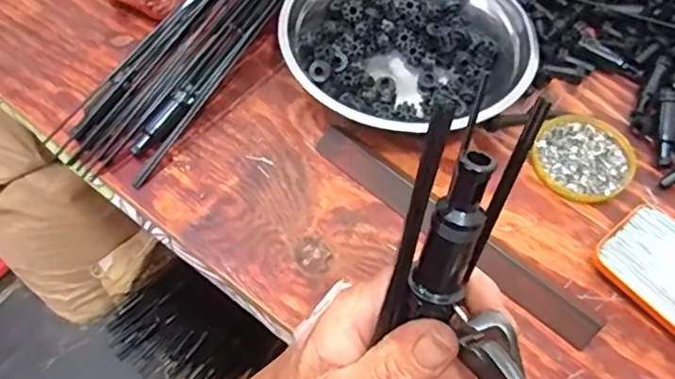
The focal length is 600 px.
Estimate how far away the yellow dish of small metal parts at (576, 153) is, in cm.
52.6
